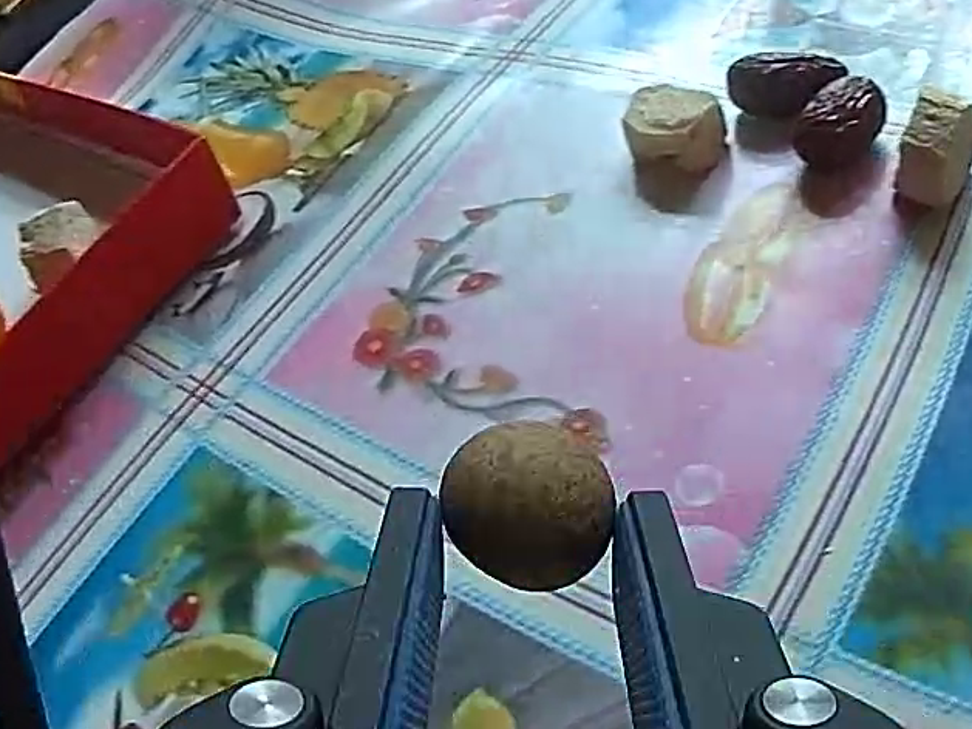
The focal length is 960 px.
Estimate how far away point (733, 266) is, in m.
0.219
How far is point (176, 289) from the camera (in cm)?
26.5
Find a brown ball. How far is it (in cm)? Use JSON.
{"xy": [523, 491], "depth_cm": 11.8}
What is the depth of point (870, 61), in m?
0.255
